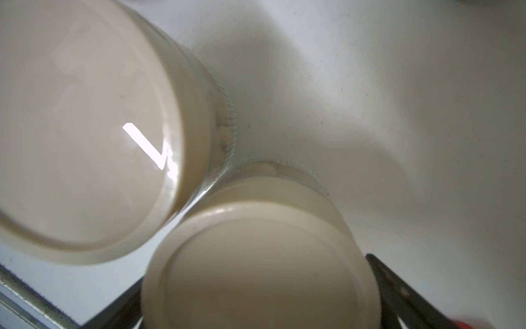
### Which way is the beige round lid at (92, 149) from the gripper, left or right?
left

